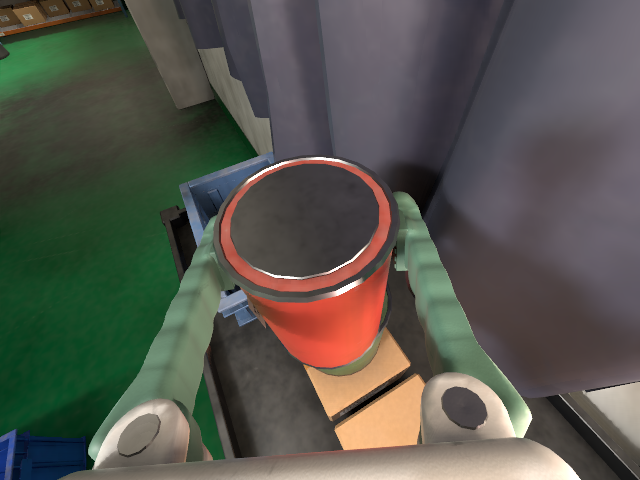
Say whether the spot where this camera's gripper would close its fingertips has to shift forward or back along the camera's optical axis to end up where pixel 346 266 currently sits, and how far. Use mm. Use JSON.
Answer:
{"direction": "back", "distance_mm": 57}

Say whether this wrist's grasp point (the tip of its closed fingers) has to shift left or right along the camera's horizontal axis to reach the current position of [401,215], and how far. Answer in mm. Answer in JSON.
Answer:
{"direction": "right", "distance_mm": 48}

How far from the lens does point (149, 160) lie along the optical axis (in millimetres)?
2293

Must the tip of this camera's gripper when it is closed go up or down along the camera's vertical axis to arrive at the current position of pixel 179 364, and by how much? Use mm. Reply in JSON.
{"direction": "down", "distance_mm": 48}

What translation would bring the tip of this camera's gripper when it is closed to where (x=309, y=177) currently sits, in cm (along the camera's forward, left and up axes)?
(-2.4, 0.0, 2.6)

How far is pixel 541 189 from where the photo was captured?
0.509ft

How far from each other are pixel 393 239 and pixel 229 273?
7.3cm

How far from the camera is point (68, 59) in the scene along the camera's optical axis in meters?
3.763

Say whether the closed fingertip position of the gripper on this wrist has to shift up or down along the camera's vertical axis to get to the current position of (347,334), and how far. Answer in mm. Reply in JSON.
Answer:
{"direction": "down", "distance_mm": 62}

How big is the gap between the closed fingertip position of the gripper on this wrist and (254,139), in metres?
1.863

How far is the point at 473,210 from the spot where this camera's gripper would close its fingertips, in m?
0.116

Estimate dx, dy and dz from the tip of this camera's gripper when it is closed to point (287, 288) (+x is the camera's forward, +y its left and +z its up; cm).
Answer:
(-6.0, 0.8, -2.8)

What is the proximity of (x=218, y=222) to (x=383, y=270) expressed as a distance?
8.5cm

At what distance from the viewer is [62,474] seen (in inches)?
39.69

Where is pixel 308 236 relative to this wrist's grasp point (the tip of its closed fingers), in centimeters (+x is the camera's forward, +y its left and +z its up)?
(-4.8, 0.0, -0.6)

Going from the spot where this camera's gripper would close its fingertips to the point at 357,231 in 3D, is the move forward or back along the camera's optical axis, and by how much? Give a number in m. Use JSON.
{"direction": "back", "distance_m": 0.049}

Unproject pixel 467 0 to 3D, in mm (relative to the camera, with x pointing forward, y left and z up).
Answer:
(194, -102, 165)

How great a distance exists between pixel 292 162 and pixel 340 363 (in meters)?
0.148

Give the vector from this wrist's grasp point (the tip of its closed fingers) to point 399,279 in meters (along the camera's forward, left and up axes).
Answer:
(0.334, -0.149, -0.079)

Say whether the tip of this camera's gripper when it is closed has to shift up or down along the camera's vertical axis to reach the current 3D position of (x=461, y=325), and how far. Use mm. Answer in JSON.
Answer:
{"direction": "down", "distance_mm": 34}
